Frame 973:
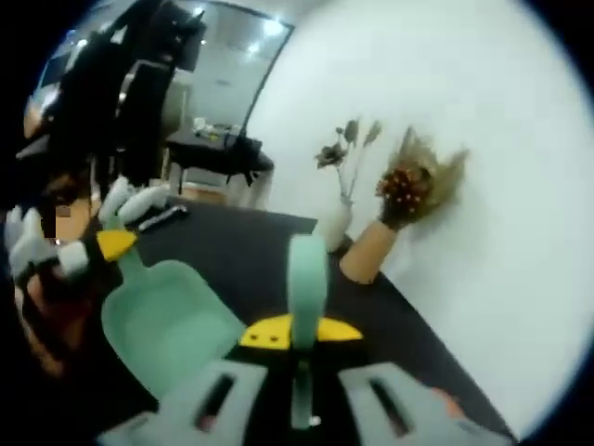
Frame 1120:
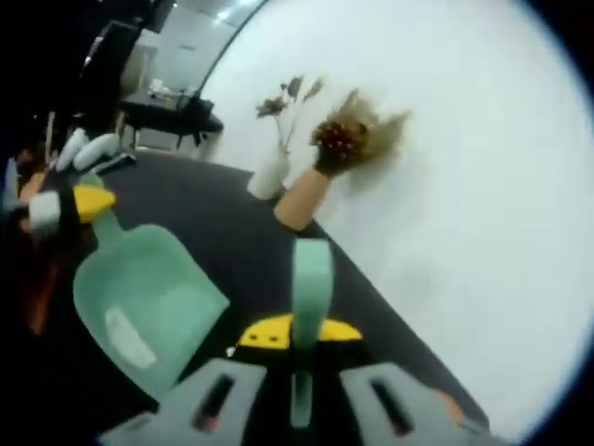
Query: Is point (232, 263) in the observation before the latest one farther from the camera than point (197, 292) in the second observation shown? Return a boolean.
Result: true
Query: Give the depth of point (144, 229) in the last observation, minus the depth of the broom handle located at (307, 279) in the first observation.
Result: 8.4 cm
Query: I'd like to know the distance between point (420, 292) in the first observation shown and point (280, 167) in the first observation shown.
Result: 95.2 cm
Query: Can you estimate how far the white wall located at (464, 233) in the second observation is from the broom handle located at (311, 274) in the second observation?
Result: 41.8 cm
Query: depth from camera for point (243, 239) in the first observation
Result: 37.8 cm
